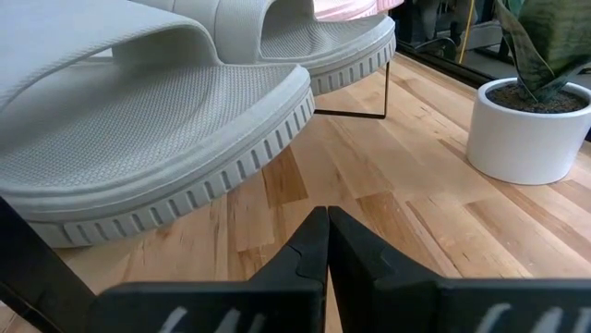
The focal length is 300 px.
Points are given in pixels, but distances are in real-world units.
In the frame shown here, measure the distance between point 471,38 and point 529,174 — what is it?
13.727ft

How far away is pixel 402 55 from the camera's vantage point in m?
0.701

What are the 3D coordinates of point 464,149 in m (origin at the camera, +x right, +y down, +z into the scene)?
(0.197, -0.021, 0.358)

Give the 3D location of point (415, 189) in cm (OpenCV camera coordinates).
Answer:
(11.9, 2.3, 31.2)

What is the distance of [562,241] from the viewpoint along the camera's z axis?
238 mm

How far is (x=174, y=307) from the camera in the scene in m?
0.035

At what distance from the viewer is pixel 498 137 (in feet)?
0.942

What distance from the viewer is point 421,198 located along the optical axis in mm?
299

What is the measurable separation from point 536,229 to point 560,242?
0.056 feet

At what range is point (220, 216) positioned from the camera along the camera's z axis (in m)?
0.316

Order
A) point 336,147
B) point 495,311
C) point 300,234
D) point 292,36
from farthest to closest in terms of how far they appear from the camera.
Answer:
point 336,147
point 292,36
point 300,234
point 495,311

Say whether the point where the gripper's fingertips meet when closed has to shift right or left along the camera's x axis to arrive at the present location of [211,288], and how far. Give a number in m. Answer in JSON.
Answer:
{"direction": "left", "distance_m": 0.021}

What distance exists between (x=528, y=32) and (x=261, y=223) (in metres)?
0.284

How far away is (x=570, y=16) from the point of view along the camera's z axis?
0.691 feet

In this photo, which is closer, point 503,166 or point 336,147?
point 503,166

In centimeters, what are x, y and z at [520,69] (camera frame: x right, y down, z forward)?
(20.1, -8.9, 27.2)

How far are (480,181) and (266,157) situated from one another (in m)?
0.292

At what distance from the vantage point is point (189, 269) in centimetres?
26.4

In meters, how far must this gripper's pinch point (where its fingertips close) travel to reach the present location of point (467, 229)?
0.205

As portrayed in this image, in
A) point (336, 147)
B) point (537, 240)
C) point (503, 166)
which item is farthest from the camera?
point (336, 147)

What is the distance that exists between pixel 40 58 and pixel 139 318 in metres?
0.092

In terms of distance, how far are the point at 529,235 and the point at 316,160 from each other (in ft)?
0.744

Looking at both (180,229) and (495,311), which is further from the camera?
(180,229)

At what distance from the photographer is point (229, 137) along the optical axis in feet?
0.286

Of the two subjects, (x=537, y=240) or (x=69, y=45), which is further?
(x=537, y=240)

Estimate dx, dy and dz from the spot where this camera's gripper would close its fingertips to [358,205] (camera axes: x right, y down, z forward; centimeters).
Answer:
(4.7, 2.1, 19.3)

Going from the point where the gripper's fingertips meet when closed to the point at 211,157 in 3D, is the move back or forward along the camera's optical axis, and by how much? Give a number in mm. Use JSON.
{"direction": "back", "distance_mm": 24}
